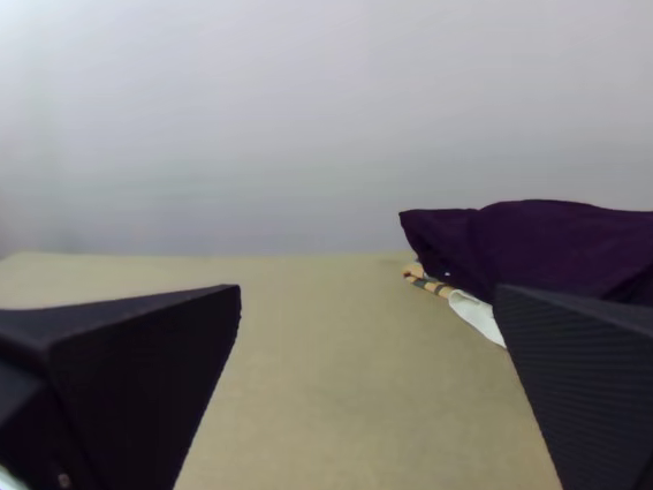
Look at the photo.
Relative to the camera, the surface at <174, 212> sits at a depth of 73 centimetres.
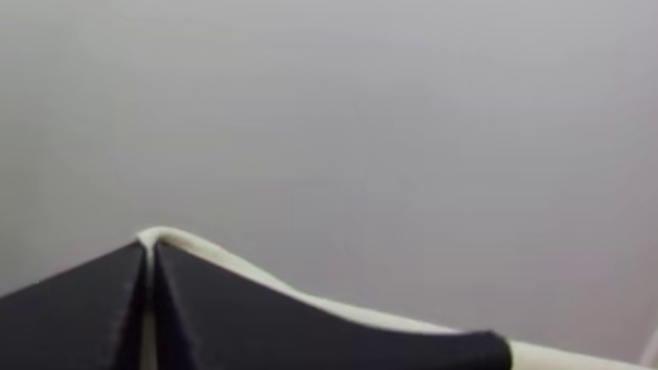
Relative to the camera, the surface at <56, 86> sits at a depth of 51 centimetres.
